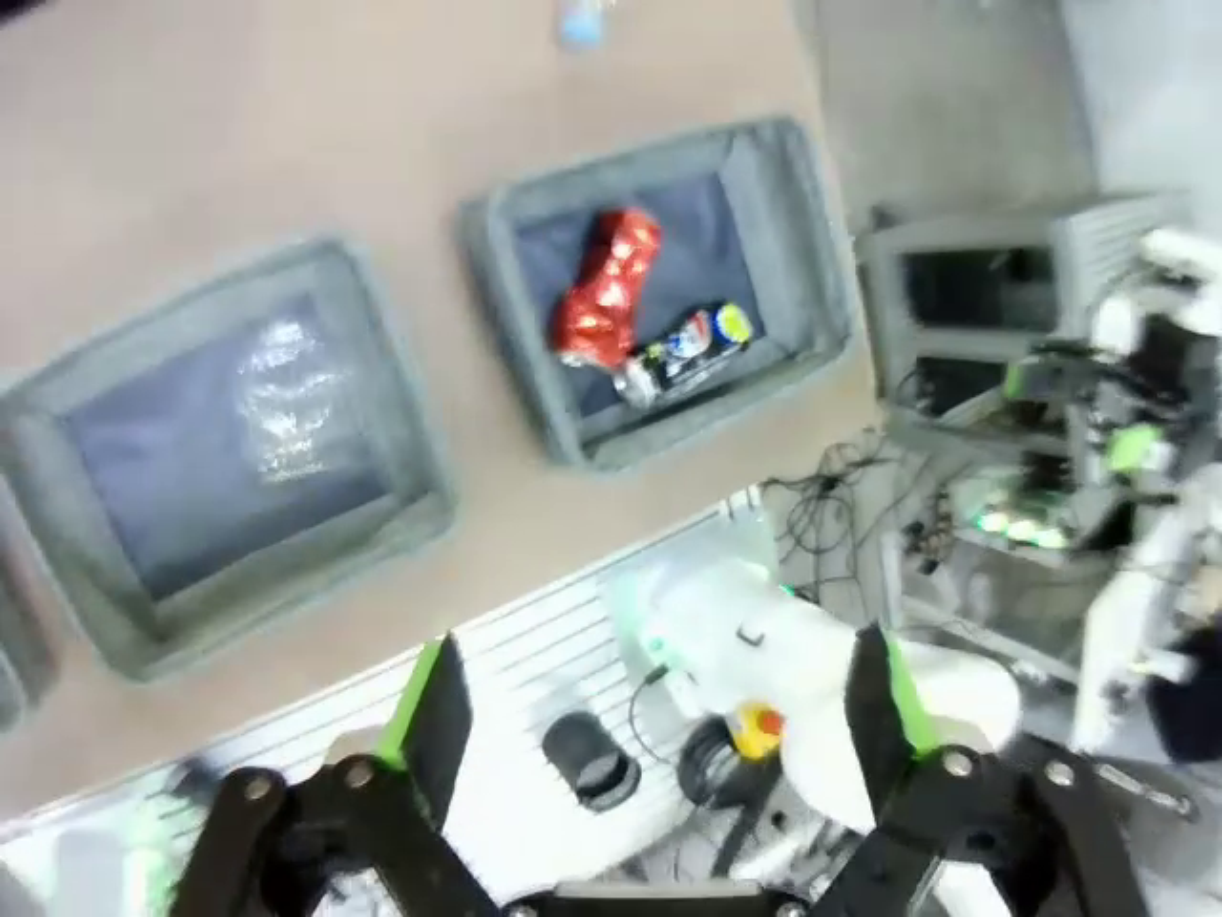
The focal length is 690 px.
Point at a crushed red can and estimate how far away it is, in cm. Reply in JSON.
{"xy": [592, 323], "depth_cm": 50.1}
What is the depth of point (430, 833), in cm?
8.8
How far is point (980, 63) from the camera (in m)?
1.946
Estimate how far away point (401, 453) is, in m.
0.493
